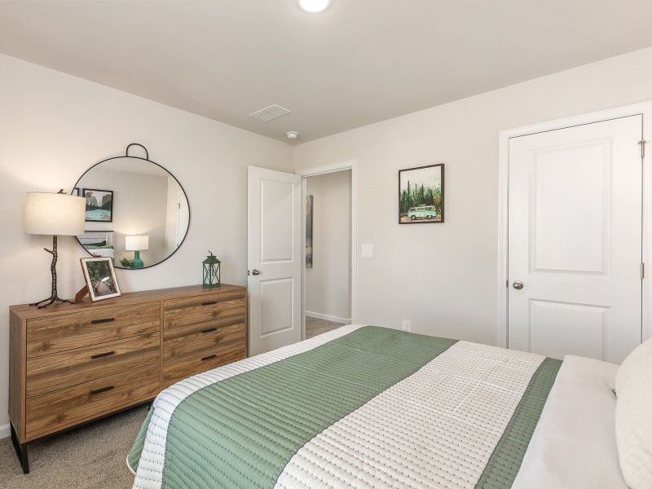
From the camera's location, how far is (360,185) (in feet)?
11.2

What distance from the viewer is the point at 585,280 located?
7.34 ft

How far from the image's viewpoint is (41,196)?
2.01 meters

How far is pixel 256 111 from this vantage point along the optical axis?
9.80ft

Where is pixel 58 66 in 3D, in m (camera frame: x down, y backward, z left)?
(-1.20, -2.25, 1.80)

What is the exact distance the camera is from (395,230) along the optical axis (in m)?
3.18

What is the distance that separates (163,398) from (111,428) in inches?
57.8

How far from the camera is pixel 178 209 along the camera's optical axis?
9.71ft

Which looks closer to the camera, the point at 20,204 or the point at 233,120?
the point at 20,204

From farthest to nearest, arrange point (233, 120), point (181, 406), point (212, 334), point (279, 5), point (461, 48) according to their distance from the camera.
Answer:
1. point (233, 120)
2. point (212, 334)
3. point (461, 48)
4. point (279, 5)
5. point (181, 406)

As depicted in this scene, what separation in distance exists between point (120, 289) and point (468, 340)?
2792mm

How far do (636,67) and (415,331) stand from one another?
239 cm

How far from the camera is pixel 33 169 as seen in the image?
2219 millimetres

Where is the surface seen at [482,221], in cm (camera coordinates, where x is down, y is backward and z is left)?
(-18, -266, -124)

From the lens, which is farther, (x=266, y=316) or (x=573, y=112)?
(x=266, y=316)

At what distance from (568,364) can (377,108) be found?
7.77 ft

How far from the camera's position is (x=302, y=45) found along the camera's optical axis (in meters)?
2.00

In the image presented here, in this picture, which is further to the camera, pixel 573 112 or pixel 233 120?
pixel 233 120

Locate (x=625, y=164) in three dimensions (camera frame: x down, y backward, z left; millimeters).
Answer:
(-503, -2100, -1876)

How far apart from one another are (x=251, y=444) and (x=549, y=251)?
2.35 m

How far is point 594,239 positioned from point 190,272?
3130 mm

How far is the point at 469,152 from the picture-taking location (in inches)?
107

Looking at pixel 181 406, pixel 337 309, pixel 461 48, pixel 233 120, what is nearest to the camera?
pixel 181 406
